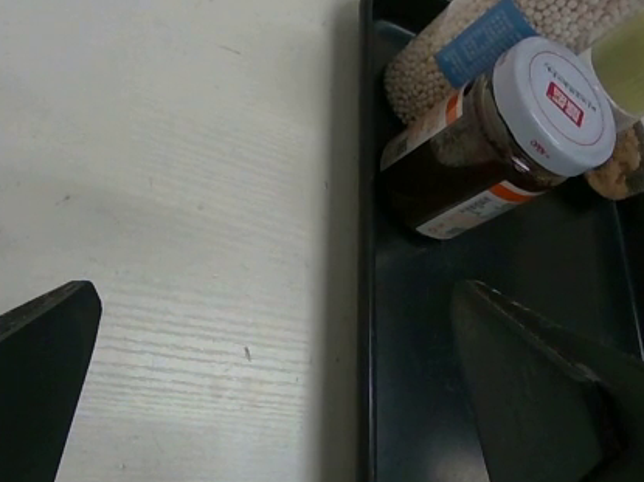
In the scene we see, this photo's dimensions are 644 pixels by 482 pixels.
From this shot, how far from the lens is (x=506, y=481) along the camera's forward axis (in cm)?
11.5

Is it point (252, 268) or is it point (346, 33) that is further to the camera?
point (346, 33)

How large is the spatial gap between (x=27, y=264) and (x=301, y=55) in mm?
178

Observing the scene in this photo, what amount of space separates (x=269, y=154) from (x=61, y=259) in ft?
0.358

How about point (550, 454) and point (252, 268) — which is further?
point (252, 268)

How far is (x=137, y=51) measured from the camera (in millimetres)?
267

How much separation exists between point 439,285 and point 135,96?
0.175 m

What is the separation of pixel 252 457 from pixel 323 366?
50mm

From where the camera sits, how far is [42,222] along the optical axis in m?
0.221

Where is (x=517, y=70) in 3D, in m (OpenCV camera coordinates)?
(0.078, -0.068, 0.243)

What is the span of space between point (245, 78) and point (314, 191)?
2.57 inches

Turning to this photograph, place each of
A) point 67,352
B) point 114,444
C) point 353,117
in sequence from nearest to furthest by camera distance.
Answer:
point 67,352
point 114,444
point 353,117

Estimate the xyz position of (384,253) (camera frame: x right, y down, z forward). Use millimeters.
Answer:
(30, 6, 301)

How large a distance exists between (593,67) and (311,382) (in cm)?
21.3

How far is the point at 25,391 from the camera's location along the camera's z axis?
112 millimetres

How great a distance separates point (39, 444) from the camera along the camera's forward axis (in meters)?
0.118

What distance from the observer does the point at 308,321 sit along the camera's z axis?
0.268m

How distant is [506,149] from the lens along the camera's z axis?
9.85 inches

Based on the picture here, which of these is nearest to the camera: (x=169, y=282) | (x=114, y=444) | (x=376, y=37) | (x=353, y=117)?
(x=114, y=444)

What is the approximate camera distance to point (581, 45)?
27.3cm

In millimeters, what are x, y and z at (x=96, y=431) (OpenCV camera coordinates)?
(-79, 67, 208)

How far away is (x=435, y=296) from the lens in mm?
310

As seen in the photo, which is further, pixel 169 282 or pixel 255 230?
pixel 255 230
